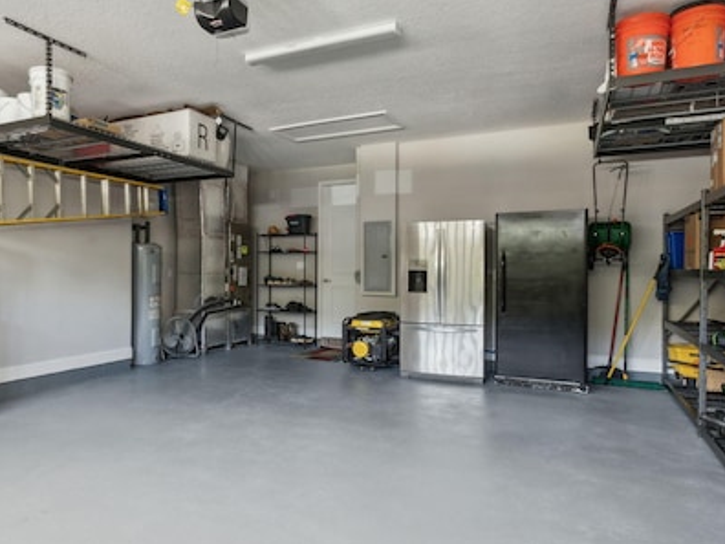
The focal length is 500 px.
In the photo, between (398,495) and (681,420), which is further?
(681,420)

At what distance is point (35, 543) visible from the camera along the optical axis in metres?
2.01

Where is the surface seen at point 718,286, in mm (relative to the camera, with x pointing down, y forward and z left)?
(147, 5706, -3550)

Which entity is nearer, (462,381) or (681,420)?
(681,420)

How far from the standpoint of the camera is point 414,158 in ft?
22.8

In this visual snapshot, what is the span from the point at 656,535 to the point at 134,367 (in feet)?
17.5

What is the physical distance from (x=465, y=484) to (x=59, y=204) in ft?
14.3

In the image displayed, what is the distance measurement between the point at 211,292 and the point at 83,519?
489 cm

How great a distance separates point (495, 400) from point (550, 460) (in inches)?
61.8

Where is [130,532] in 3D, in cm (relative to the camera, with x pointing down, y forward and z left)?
(120, 217, 108)

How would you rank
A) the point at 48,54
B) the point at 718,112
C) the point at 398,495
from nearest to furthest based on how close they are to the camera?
the point at 398,495 < the point at 48,54 < the point at 718,112

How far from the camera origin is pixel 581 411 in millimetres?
4725

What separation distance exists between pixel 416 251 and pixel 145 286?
3.34m

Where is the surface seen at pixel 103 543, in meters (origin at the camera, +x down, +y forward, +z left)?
(1.20, 2.06, 1.15)

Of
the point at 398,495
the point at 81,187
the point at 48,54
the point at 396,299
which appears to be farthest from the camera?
the point at 396,299

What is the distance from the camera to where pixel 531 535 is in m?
2.44

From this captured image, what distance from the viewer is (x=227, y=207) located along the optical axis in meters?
7.25

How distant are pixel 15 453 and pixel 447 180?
5626 mm

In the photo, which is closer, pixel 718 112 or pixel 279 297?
pixel 718 112

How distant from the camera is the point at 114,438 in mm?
3357

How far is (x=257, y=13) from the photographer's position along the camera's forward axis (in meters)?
3.19

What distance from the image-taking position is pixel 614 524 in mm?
2610

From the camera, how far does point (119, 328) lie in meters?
5.66
